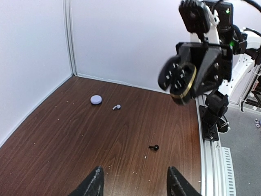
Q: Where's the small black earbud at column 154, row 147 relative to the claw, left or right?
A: Right.
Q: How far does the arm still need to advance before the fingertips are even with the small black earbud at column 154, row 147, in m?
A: 0.258 m.
